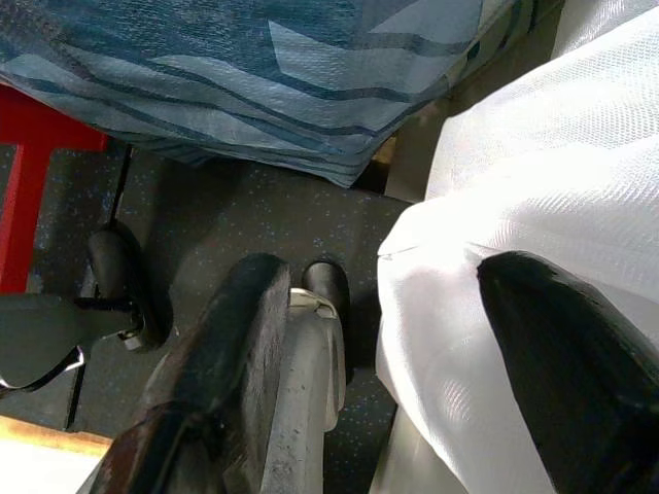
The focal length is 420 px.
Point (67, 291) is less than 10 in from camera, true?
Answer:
No
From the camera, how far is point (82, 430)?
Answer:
Approx. 27.1 in
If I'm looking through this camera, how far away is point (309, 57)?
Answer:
Approx. 8.5 in
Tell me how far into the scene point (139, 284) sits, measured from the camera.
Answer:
Approx. 24.8 in
